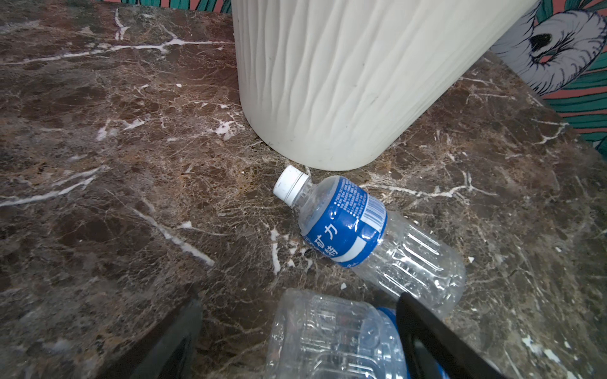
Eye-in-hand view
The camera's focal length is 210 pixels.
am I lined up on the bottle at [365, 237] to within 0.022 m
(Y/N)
N
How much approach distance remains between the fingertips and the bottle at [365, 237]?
Approx. 0.062 m
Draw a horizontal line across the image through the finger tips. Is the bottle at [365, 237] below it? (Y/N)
N
